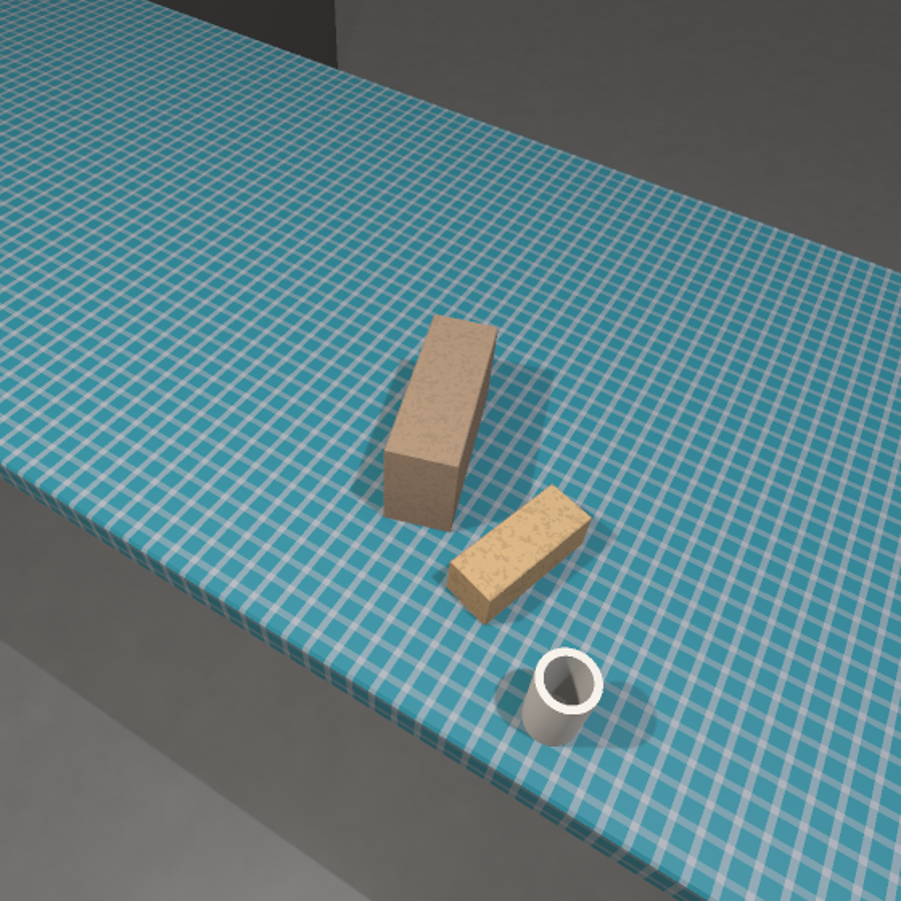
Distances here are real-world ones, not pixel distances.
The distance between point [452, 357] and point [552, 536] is 13 centimetres.
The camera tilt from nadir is 39 deg.
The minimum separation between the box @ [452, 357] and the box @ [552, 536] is 3 centimetres.
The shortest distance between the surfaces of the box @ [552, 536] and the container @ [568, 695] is 5 centimetres.
